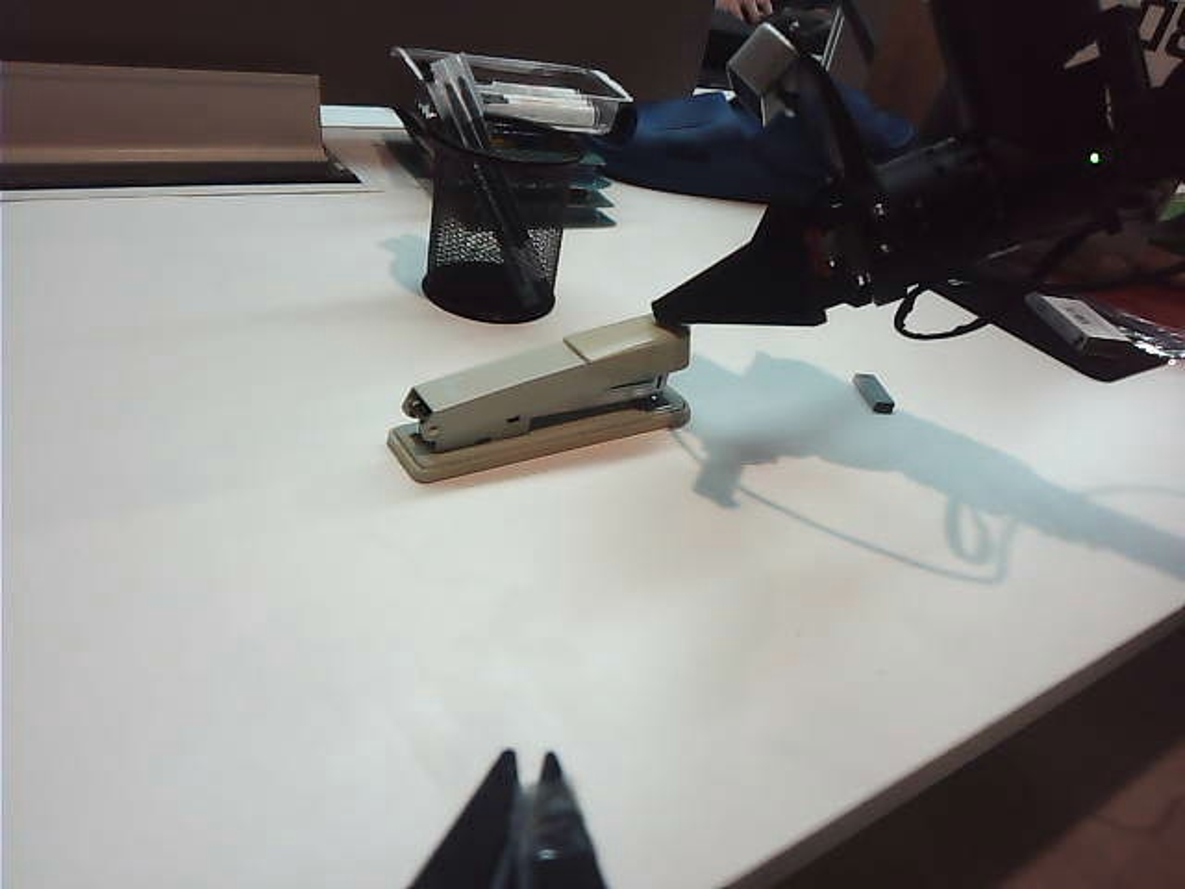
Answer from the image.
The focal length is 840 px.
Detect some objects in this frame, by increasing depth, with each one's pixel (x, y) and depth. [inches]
beige stapler: [606, 382]; 16.0 in
black mesh pen holder: [497, 230]; 18.9 in
small gray eraser: [871, 388]; 20.1 in
clear plastic container: [554, 95]; 26.5 in

